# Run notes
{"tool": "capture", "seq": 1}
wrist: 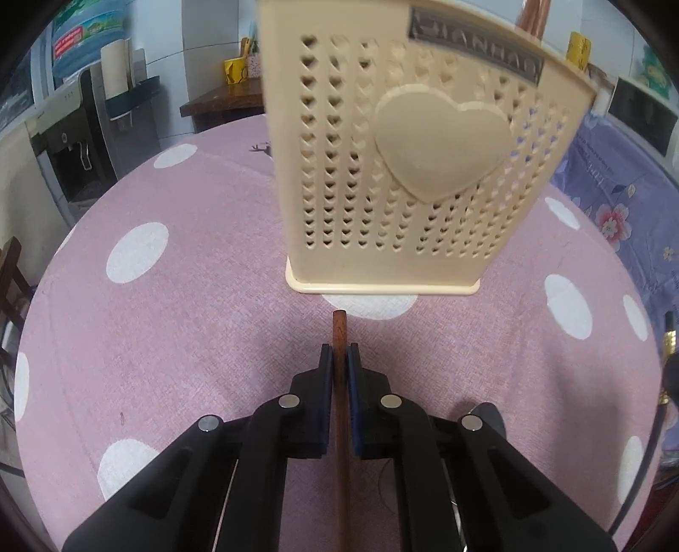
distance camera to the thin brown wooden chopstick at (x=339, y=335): 137mm
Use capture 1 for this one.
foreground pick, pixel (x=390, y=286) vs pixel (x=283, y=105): Pixel (x=283, y=105)
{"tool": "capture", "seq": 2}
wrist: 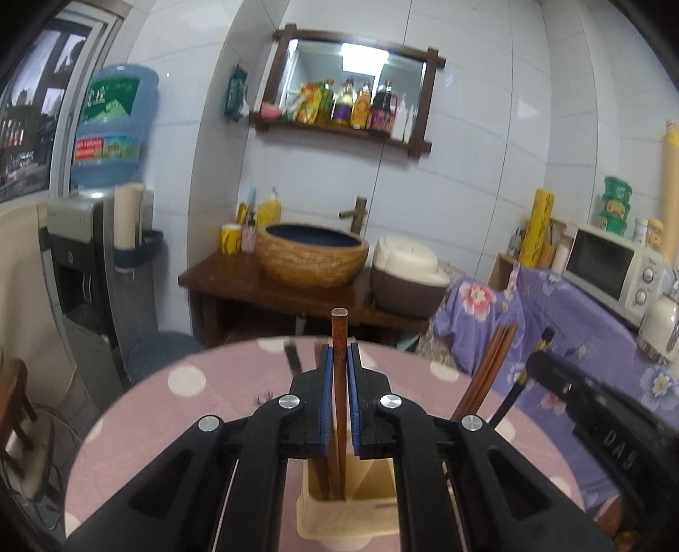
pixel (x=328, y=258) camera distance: 727mm
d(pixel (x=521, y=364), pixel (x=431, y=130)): 1037mm
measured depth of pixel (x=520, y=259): 968mm
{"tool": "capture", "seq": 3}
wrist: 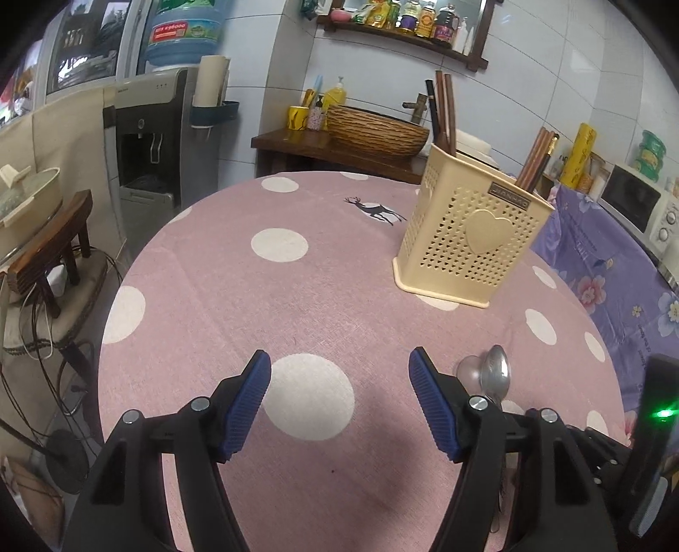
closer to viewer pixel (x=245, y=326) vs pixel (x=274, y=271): Pixel (x=245, y=326)
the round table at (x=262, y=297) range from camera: 236mm
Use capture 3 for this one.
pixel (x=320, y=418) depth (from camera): 163mm
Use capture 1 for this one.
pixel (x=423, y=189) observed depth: 99mm
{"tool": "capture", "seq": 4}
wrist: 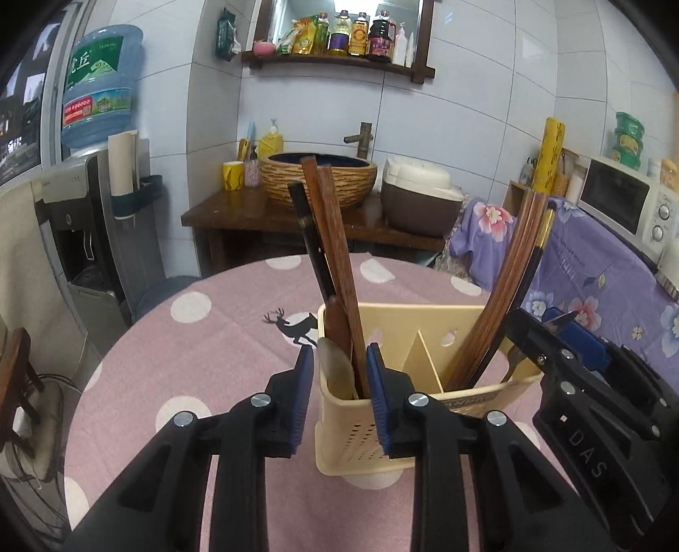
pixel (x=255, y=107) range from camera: 861mm
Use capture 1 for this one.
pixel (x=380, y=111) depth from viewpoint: 72mm
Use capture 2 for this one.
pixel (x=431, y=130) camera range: 946mm
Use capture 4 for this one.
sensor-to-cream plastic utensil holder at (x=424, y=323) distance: 176mm
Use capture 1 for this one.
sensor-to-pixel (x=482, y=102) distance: 64mm
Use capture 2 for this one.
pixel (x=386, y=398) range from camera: 79mm
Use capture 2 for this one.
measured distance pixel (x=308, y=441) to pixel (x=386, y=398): 29mm
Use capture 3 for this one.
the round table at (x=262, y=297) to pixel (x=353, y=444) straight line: 151mm
